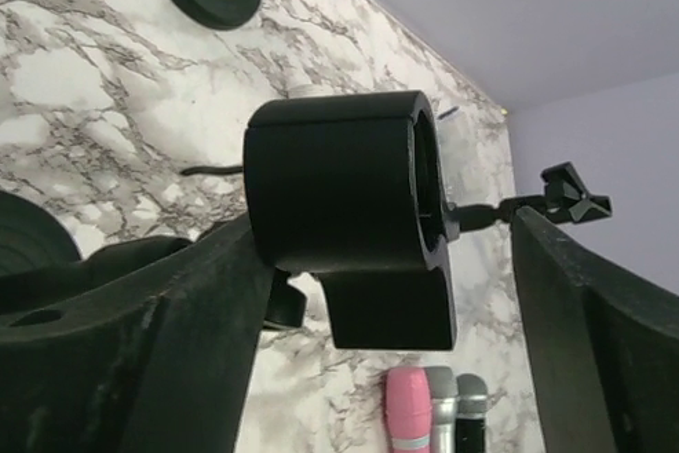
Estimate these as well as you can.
Prompt: how far till the fingertips are even with the pink microphone
Options: 66 mm | 41 mm
Response: 66 mm

